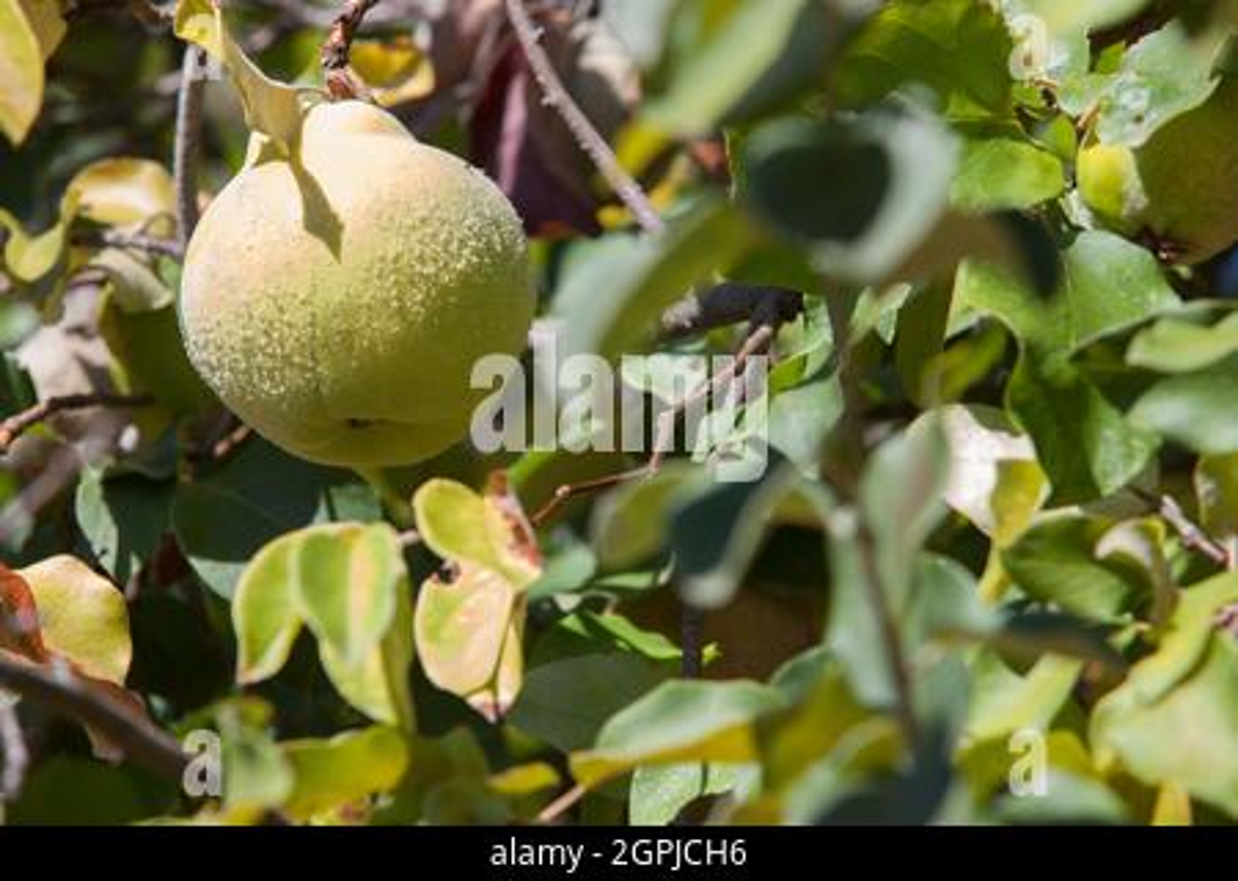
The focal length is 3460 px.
A grasp on the small green fruit at pixel (356,290) requires a jaw opening of about 0.082 meters.
The distance between the lens and the small green fruit at pixel (356,290) is 0.843 meters.
The yellow-green leaf at pixel (265,612) appears at a camera distance of 0.756 meters.
